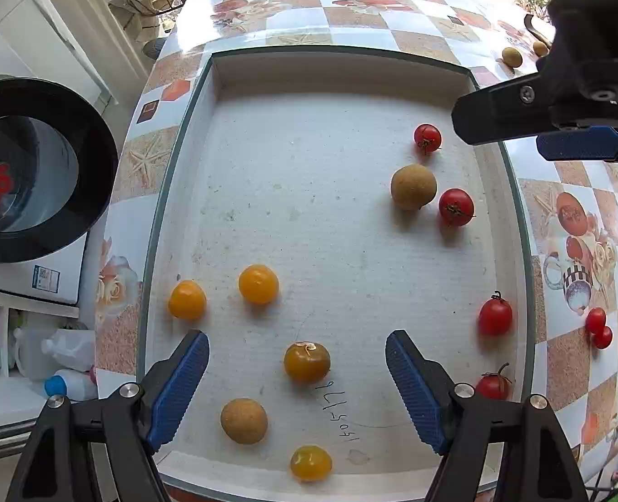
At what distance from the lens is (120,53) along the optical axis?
2.001ft

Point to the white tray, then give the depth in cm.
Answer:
(185, 185), 16.2 cm

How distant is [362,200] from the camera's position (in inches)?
6.52

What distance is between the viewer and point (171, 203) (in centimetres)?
14.7

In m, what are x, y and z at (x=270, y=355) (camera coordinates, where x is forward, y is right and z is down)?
(0.143, -0.020, 0.056)

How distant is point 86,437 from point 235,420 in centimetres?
7.9

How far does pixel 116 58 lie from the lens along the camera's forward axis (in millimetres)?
619

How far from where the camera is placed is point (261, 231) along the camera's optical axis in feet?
0.532

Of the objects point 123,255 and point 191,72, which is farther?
point 191,72

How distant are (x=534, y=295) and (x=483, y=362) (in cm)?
5.1

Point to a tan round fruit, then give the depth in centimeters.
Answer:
(244, 421), 11.6 centimeters

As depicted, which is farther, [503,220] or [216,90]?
[216,90]

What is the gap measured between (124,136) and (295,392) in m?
1.167

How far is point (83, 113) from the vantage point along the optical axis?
0.994 ft

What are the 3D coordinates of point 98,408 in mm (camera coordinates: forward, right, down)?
(57, -63, 47)

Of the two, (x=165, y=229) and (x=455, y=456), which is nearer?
(x=455, y=456)

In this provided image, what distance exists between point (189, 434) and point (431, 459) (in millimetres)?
148

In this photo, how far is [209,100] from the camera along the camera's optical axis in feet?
0.588

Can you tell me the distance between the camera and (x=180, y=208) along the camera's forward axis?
158mm
